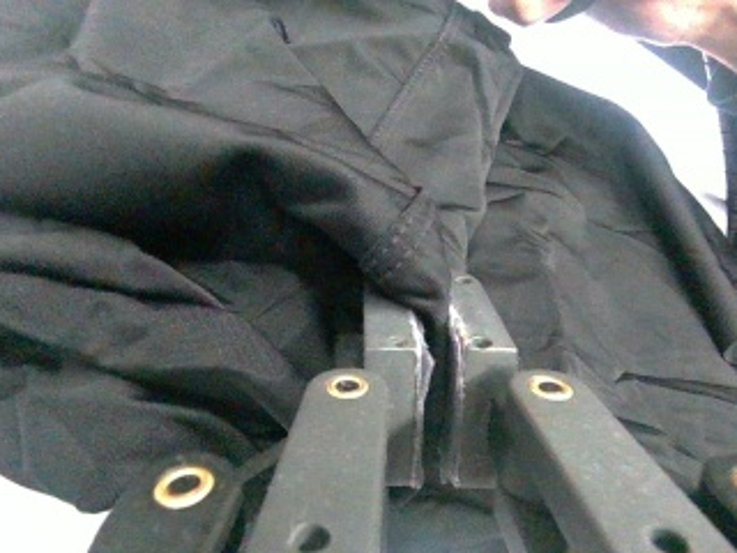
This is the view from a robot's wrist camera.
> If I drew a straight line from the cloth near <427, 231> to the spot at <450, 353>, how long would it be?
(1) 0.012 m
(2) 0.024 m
2
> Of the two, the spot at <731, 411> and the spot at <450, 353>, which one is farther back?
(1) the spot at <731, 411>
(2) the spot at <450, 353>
1
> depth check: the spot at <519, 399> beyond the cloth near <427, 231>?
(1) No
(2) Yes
1
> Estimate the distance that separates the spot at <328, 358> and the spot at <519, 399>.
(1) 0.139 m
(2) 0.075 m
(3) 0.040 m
3
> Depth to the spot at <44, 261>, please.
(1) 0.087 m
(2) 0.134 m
1
